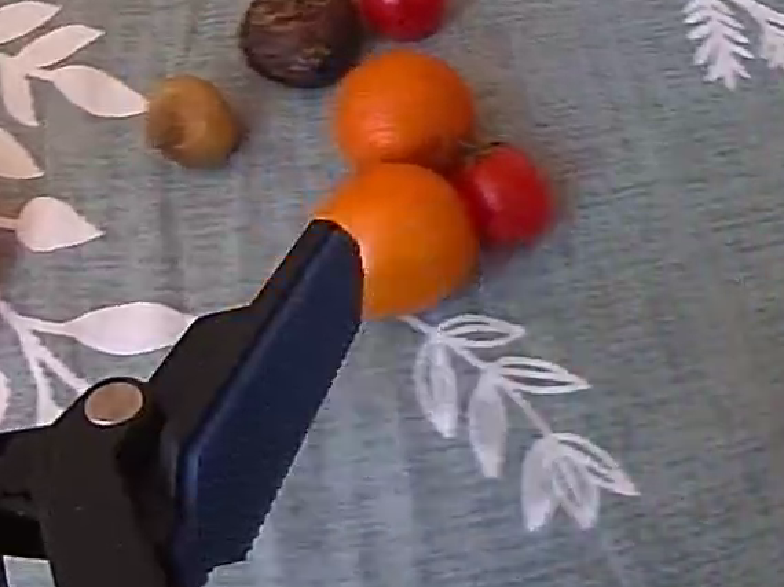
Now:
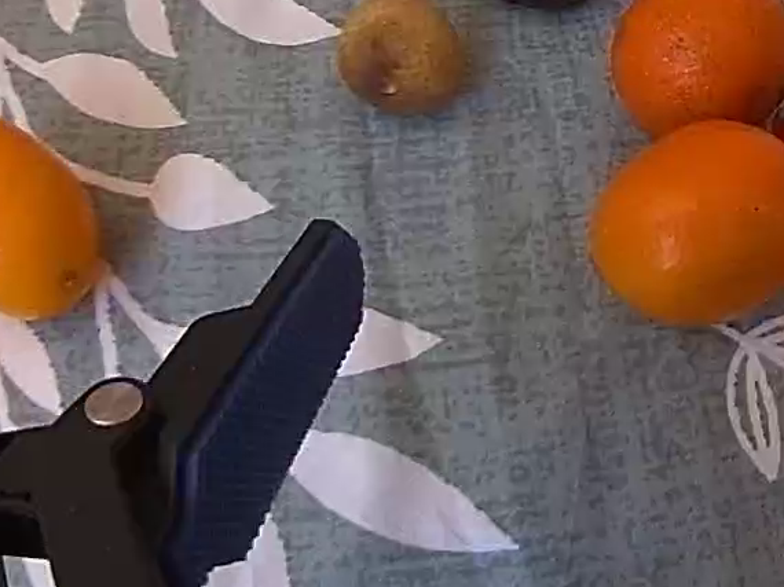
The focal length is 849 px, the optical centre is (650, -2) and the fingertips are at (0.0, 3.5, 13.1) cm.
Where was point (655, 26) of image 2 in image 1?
[357, 97]
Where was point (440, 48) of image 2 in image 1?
[214, 117]
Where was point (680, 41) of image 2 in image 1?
[371, 106]
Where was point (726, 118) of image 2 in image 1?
[403, 163]
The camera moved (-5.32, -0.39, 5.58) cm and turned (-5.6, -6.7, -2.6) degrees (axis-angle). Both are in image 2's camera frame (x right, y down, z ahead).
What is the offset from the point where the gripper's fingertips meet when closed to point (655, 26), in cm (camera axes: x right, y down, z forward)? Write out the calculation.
Match in image 1: (357, 97)
Lens distortion: too large to triangulate
Estimated depth: about 16.8 cm
Right of the camera = (x - centre x) * depth / focal length = (655 - 650) * 16.8 / 849 = 0.1 cm
Down from the camera = (y - centre y) * depth / focal length = (26 - (-2)) * 16.8 / 849 = 0.6 cm
From the fingertips = (right, down, depth) - fingertips = (0.1, 0.6, 16.8) - (0.0, 3.5, 13.1) = (0.1, -2.9, 3.7) cm
Would the fingertips close on that exact spot? no
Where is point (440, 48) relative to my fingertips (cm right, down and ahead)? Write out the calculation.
Match in image 1: (214, 117)
Lens distortion: too large to triangulate
Estimated depth: about 17.2 cm
Right of the camera = (x - centre x) * depth / focal length = (440 - 650) * 17.2 / 849 = -4.3 cm
Down from the camera = (y - centre y) * depth / focal length = (48 - (-2)) * 17.2 / 849 = 1.0 cm
From the fingertips = (right, down, depth) - fingertips = (-4.3, 1.0, 17.2) - (0.0, 3.5, 13.1) = (-4.3, -2.5, 4.1) cm
Would the fingertips close on that exact spot? no
